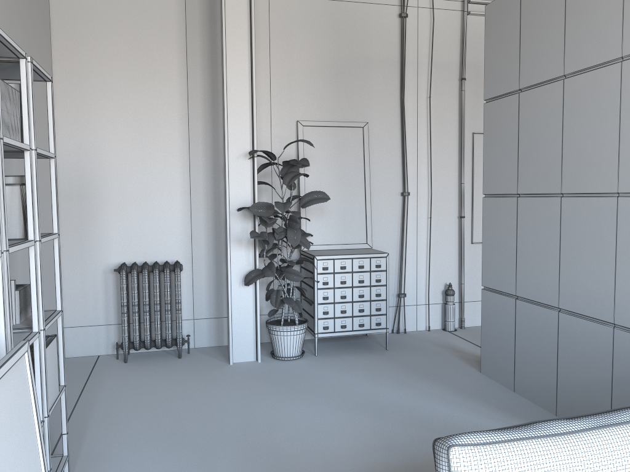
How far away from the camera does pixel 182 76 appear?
5652 millimetres

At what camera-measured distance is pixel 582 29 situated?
11.8 ft

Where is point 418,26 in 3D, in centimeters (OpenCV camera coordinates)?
(119, -240, 626)

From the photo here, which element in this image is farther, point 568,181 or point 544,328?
point 544,328

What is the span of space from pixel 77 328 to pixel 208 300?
4.38 feet

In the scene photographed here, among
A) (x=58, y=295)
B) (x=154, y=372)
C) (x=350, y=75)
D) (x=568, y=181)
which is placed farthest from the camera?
(x=350, y=75)

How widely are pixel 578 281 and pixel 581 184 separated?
66 cm

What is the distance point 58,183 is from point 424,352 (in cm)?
407

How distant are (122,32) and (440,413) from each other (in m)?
4.64

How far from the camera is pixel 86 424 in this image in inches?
154

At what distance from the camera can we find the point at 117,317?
565 cm

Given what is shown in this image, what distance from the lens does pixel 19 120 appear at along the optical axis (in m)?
2.42

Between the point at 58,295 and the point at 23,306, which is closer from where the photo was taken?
the point at 23,306

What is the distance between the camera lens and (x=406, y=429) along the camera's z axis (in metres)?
3.77

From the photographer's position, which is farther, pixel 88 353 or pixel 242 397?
pixel 88 353

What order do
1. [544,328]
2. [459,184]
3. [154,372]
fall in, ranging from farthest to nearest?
[459,184] > [154,372] > [544,328]

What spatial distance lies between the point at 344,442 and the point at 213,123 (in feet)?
11.8

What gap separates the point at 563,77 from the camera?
3.82 m

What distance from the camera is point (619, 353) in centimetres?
338

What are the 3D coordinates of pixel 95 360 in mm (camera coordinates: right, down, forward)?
(-2201, 1246, 5459)

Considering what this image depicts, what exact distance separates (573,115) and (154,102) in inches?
155

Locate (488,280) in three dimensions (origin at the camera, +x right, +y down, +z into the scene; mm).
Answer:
(1522, 391, 4779)

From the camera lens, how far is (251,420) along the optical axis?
396 cm
